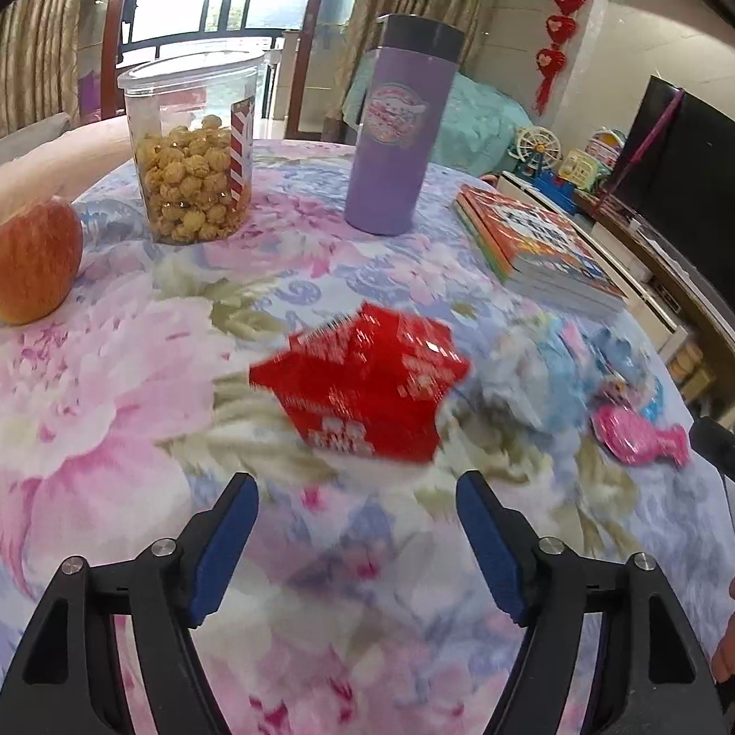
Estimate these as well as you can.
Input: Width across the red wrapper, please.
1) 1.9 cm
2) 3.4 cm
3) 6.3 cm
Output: 3)
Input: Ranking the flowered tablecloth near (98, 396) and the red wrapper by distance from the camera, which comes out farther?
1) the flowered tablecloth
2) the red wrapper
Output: 1)
